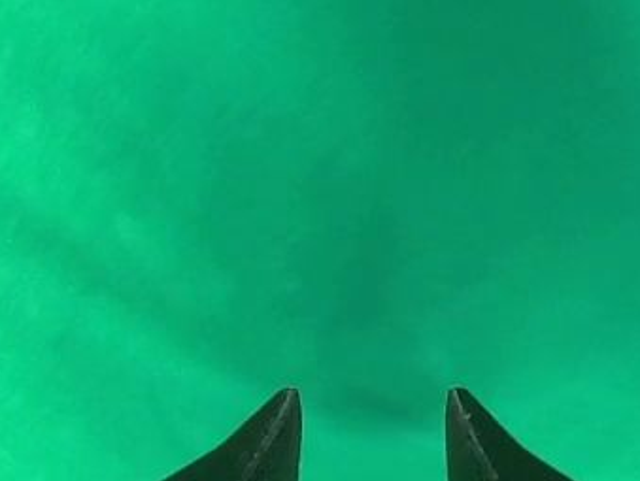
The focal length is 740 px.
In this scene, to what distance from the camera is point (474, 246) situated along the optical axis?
153 millimetres

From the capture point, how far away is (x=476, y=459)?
0.10 m

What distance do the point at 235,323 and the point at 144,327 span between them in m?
0.02

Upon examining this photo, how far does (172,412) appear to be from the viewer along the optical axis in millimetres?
186

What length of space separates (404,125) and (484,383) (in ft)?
0.21

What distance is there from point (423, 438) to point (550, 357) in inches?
1.49

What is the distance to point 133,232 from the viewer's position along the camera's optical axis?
0.541ft

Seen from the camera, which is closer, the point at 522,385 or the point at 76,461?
the point at 522,385

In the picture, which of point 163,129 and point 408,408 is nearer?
point 163,129

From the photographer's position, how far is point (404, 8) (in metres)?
0.14

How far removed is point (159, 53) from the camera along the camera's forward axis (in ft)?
0.48

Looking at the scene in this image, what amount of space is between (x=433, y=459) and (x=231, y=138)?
9.2cm

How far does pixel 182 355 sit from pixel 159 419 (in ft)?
0.07

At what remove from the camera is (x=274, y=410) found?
5.12 inches

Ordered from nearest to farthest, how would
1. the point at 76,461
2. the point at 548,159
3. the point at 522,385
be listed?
the point at 548,159, the point at 522,385, the point at 76,461

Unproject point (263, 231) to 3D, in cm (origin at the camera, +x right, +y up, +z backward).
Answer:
(-1.2, 0.2, -16.0)

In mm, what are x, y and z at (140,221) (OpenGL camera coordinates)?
(-38, 4, -163)

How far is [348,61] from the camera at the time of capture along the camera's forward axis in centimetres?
14.2

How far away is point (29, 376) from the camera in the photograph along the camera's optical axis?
187 mm

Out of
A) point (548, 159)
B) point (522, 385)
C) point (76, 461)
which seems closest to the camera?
point (548, 159)

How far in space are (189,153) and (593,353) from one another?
0.10 meters

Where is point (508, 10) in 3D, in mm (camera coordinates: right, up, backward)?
(34, 41, -133)

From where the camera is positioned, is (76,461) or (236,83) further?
(76,461)
